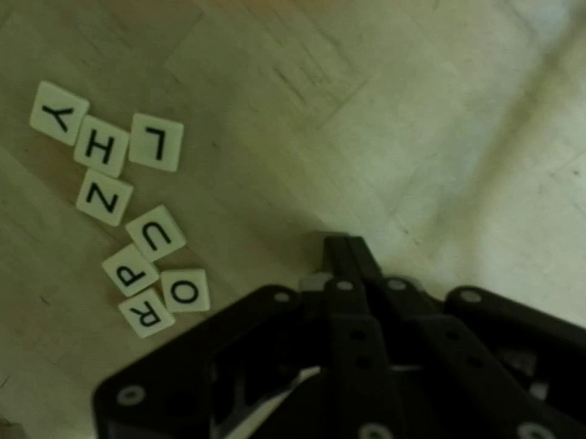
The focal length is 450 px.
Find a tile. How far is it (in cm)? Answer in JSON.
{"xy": [60, 108], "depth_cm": 16.7}
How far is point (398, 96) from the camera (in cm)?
15.5
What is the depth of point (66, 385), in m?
0.216
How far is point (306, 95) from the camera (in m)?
0.159
